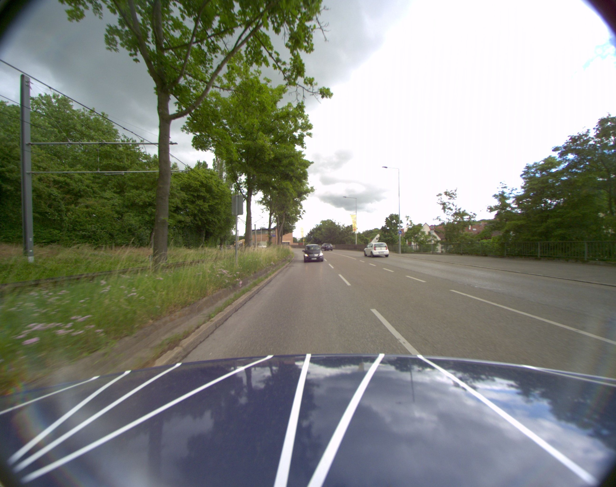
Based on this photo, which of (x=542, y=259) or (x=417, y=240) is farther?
(x=417, y=240)

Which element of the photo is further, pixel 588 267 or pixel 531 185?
pixel 531 185

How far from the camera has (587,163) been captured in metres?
11.6

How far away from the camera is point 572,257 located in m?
13.5

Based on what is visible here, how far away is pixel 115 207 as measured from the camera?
19.9 metres

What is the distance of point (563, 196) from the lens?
12.9 m

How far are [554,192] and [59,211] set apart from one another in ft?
108

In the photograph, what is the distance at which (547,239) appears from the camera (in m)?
15.1

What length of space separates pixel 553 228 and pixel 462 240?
7.92 meters

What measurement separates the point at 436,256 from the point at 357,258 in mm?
7887

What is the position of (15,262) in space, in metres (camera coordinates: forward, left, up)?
(11.13, 15.13, -0.84)

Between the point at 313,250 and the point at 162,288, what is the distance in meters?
15.7

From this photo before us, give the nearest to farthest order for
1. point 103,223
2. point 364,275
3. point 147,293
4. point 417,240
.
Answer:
point 147,293 < point 364,275 < point 103,223 < point 417,240

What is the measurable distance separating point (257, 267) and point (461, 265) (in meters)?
12.1

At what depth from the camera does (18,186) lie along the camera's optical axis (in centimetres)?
1251

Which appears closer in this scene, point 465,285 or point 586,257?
point 465,285

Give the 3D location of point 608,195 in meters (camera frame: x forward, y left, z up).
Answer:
(12.19, -16.89, 2.85)

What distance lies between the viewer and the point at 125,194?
20822 millimetres

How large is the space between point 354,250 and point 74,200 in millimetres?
35413

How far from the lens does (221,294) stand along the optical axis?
19.1ft

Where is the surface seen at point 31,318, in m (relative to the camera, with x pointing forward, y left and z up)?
(2.89, 3.72, -0.97)

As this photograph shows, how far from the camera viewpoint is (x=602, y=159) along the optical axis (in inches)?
435

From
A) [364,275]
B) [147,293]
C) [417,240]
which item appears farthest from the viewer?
[417,240]
